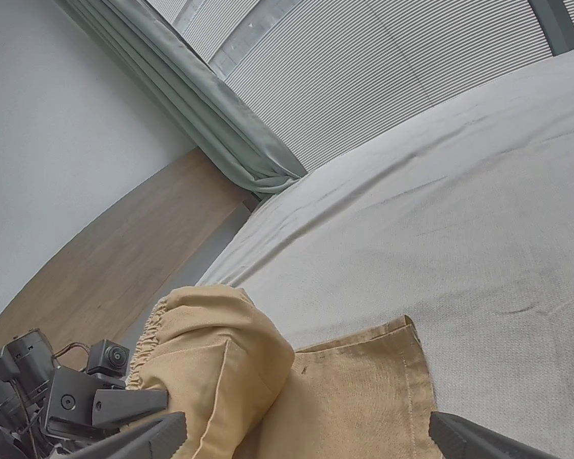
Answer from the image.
Operator: Can you tell how far the spot at pixel 533,183 is from the camera, in cm? A rough figure will do.
Robot: 25 cm
Operator: Which of these two is further from the camera: the spot at pixel 322,138, the spot at pixel 354,164?
Robot: the spot at pixel 322,138
Operator: Find the depth of the spot at pixel 386,374. [cm] A rough figure will do.
Robot: 20 cm
Operator: Tell me the distance between the spot at pixel 346,310 and the spot at pixel 354,164. [cm] A rough figure will do.
Robot: 68 cm
Operator: is the camera less than 70 cm away from the spot at pixel 346,310
Robot: yes
